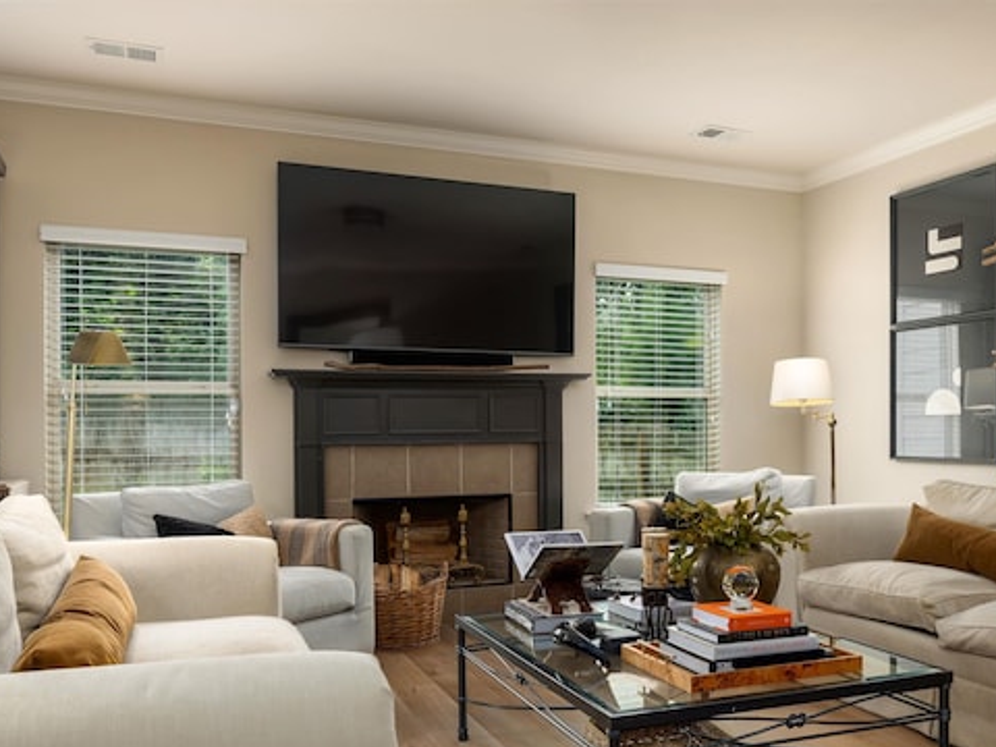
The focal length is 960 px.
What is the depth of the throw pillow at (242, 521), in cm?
410.7
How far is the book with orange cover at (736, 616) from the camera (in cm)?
226.0
